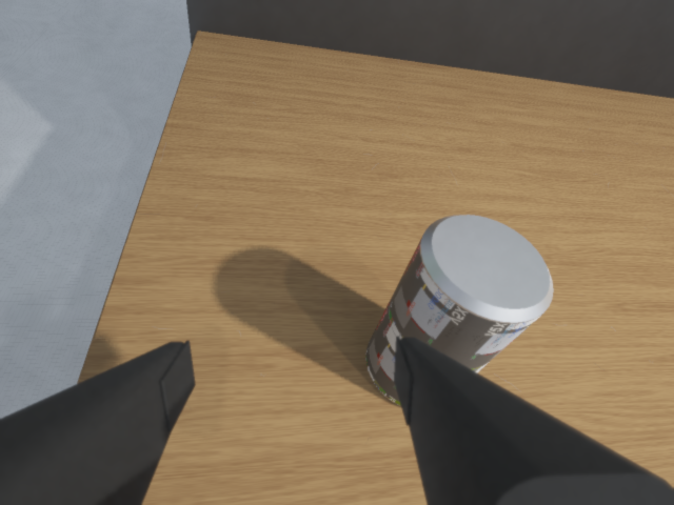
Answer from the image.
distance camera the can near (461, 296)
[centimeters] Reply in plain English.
The distance from the camera to the can near (461, 296) is 16 centimetres.
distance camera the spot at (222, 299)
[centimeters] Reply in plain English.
The distance from the camera to the spot at (222, 299) is 28 centimetres.
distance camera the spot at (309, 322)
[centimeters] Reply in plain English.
The distance from the camera to the spot at (309, 322) is 28 centimetres.
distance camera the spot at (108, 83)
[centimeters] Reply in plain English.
The distance from the camera to the spot at (108, 83) is 158 centimetres.
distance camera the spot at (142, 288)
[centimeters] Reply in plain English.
The distance from the camera to the spot at (142, 288) is 27 centimetres.
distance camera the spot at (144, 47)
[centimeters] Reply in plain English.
The distance from the camera to the spot at (144, 47) is 184 centimetres.
